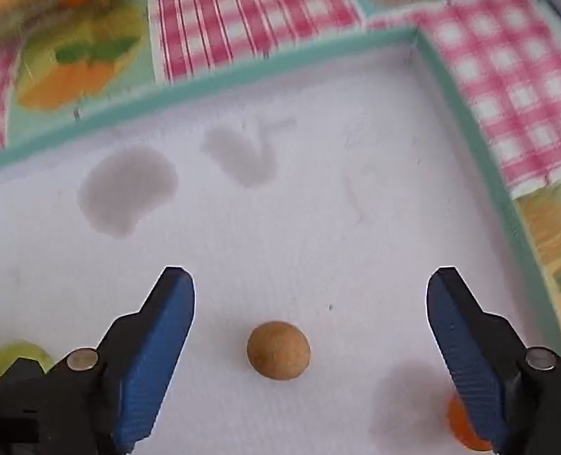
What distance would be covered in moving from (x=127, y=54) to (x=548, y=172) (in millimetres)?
264

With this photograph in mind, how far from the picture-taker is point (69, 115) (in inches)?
9.43

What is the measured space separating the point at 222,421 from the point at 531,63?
0.261 m

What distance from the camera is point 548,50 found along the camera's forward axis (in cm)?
21.4

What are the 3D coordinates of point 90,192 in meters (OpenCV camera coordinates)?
(-0.107, -0.017, 0.224)

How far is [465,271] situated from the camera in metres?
0.191

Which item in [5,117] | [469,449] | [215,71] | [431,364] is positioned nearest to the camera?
[469,449]

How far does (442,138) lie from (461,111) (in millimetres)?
23

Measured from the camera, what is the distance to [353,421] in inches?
7.09

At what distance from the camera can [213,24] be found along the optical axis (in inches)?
9.65

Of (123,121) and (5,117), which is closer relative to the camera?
(123,121)

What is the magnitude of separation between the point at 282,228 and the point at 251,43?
0.113 meters

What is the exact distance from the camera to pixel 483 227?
195 millimetres

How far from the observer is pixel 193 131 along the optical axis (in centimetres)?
22.6

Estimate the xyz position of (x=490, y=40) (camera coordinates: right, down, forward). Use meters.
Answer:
(0.128, -0.110, 0.220)

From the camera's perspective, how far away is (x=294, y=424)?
18.3cm

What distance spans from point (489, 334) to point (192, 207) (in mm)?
163

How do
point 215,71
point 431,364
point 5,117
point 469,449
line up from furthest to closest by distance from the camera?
point 5,117
point 215,71
point 431,364
point 469,449

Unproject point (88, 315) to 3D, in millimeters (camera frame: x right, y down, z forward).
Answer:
(-100, 48, 206)

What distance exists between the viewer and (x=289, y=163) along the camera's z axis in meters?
0.215

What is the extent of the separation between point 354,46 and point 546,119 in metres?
0.121

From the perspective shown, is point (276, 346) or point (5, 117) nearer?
point (276, 346)
